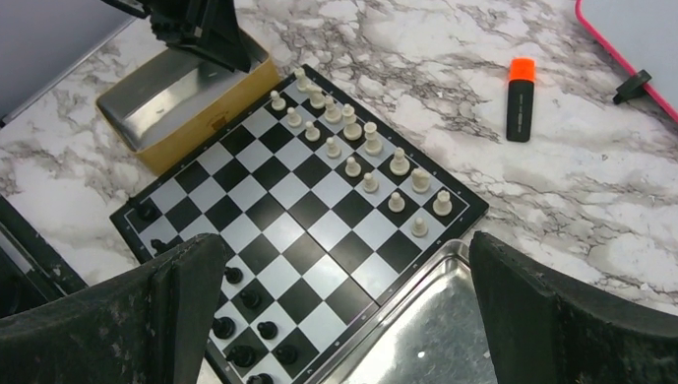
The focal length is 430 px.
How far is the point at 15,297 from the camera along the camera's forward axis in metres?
0.445

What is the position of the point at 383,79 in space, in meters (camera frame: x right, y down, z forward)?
(0.054, -0.136, 0.513)

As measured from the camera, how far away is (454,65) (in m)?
0.505

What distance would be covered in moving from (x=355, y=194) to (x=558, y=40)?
0.315m

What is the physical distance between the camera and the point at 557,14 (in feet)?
1.692

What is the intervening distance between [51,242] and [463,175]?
45.6 cm

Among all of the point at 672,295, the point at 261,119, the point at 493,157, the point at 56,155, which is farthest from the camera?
the point at 56,155

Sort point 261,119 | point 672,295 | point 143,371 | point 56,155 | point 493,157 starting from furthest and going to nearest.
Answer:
point 56,155 > point 261,119 > point 493,157 > point 672,295 > point 143,371

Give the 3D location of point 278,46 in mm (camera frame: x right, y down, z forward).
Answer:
(-79, -192, 567)

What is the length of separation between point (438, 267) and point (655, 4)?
1.139 ft

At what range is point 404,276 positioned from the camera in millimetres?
384

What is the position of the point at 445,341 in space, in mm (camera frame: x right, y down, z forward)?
(92, 128, 364)

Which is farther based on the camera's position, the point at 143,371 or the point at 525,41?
the point at 525,41

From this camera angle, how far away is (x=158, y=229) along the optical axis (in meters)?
0.450

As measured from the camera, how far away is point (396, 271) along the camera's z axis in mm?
387

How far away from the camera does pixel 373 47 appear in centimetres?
53.9

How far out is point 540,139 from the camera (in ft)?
1.443

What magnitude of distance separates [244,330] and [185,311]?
11.24 inches

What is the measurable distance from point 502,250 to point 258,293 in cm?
31.6

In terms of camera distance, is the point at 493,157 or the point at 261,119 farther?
the point at 261,119

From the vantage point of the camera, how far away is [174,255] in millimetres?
121

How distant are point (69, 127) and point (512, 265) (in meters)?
0.609
